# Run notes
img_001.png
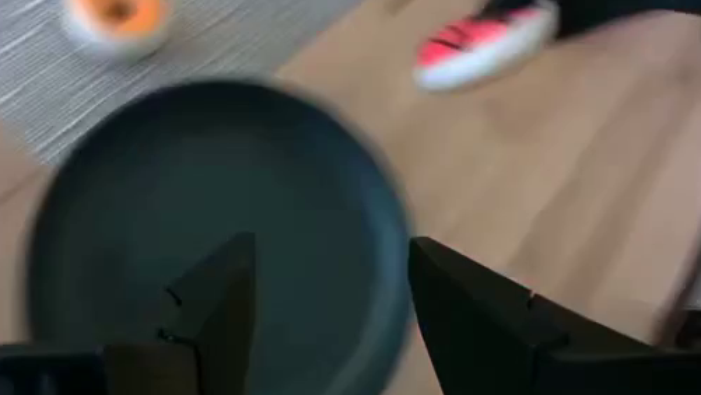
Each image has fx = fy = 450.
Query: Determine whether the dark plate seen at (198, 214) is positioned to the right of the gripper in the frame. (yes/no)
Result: no
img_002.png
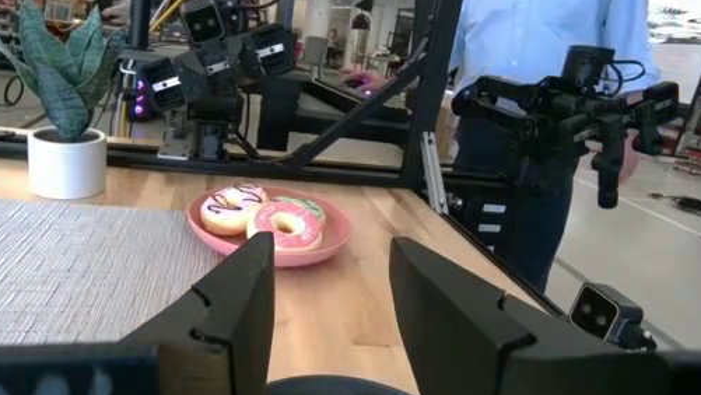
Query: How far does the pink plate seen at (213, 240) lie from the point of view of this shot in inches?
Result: The depth is 18.7 in.
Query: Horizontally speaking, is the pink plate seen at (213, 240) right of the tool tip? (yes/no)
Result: no
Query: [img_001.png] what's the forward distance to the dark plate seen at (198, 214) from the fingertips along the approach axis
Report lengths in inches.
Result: 5.0 in from the fingertips.
